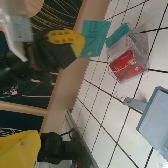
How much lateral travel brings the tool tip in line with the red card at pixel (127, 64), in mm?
Right by 53 mm.
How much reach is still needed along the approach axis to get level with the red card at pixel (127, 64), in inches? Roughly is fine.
About 10 in.
